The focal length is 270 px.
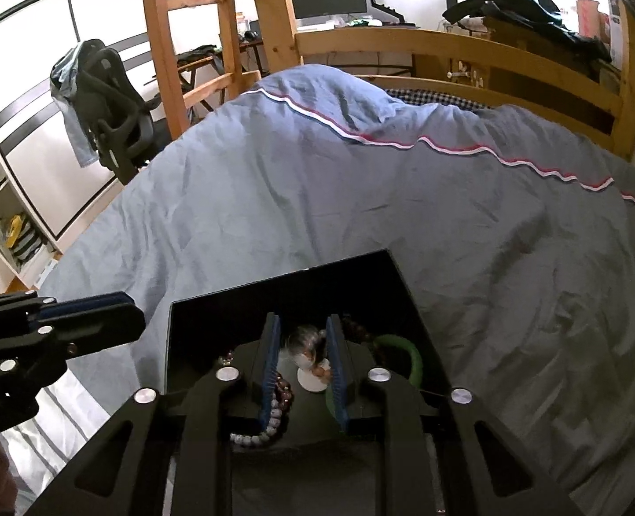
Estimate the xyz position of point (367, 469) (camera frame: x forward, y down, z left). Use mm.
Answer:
(147, 149, -37)

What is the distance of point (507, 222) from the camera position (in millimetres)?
248

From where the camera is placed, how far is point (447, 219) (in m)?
0.271

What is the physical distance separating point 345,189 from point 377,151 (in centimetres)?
10.7

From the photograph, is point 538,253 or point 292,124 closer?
point 538,253

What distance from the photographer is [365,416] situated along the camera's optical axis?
0.066m

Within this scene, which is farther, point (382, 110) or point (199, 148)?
point (382, 110)

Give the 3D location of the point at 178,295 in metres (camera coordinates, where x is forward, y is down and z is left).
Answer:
(0.256, 0.039, 0.145)

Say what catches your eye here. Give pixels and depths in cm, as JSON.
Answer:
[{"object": "black box", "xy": [287, 281], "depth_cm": 19.2}, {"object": "bed", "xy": [349, 185], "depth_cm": 33.1}]

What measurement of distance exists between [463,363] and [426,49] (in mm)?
689

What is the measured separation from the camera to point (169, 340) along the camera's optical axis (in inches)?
6.55

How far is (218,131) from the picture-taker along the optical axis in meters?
0.373

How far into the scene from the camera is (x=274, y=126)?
37.5 cm

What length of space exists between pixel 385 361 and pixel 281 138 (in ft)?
1.064

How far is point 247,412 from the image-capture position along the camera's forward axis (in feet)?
0.215

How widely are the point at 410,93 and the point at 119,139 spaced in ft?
4.156

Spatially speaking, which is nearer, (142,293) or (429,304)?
(429,304)

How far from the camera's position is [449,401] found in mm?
65
